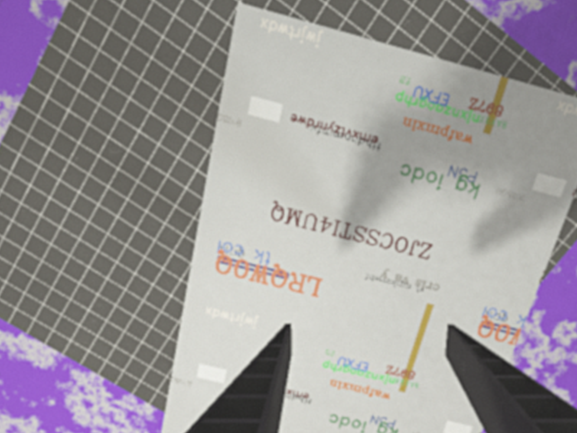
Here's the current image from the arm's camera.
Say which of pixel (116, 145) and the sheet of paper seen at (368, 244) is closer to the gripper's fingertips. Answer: Among pixel (116, 145) and the sheet of paper, the end effector's fingertips are closer to the sheet of paper.
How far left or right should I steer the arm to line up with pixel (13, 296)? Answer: Measured left/right from the fingertips, pixel (13, 296) sits 21 centimetres to the left.
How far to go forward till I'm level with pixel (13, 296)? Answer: The approach depth from the fingertips to pixel (13, 296) is about 8 centimetres.
